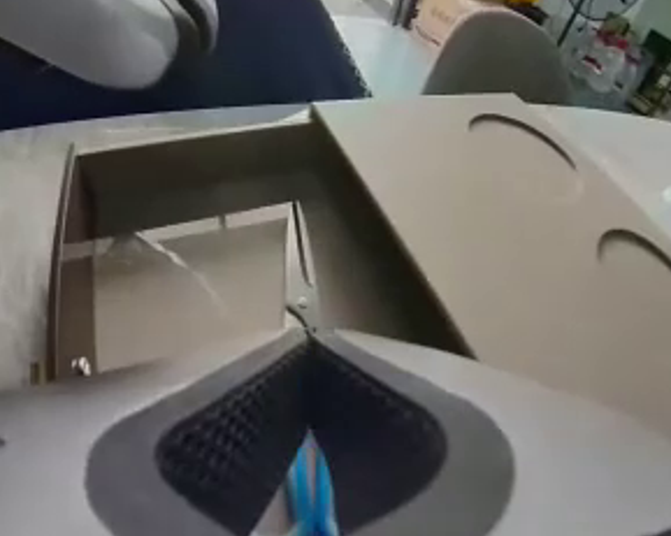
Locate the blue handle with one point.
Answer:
(307, 488)

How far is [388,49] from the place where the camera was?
6.508ft

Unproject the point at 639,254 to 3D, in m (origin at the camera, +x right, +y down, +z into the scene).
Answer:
(0.159, 0.003, 0.156)

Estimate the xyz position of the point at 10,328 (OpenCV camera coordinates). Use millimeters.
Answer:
(-141, 37, 126)

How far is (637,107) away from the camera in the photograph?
121.76 inches

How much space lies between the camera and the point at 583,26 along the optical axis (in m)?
2.41

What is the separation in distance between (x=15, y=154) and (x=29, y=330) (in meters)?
0.13

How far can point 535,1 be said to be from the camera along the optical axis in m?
2.24

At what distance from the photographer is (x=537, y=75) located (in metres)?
0.46

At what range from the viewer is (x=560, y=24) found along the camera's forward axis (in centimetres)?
244.5

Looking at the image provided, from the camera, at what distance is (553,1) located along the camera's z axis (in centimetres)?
227.6

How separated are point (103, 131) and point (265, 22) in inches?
6.20

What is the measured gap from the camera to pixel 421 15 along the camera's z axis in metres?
2.16
